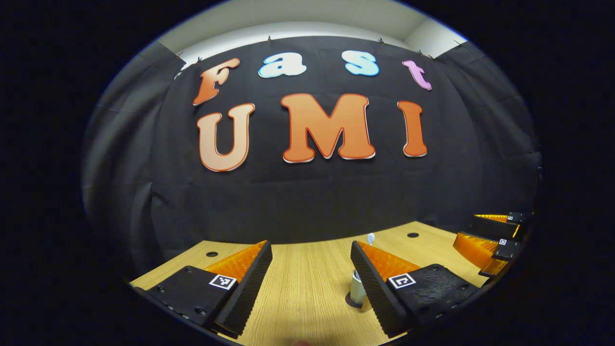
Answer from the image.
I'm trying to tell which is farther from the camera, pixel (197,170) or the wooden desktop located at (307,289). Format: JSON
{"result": "pixel (197,170)"}
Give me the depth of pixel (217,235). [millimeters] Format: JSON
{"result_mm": 507}
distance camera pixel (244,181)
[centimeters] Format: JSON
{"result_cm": 50.0}
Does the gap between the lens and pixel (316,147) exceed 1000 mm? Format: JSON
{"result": false}
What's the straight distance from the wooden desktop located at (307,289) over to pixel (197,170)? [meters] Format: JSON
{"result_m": 0.598}
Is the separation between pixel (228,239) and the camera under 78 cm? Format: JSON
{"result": true}
